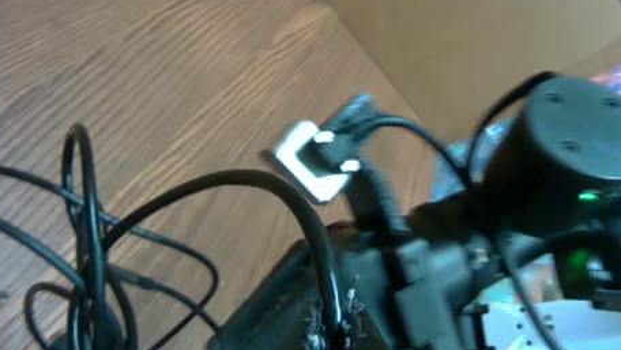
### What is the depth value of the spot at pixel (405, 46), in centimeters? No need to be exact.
89 cm

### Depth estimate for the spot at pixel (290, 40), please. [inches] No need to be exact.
29 in

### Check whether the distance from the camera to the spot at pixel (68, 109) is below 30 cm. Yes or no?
No

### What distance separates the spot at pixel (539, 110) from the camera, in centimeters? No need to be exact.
18 cm

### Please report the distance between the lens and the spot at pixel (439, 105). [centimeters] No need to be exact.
95 cm

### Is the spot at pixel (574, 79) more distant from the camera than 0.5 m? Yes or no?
No

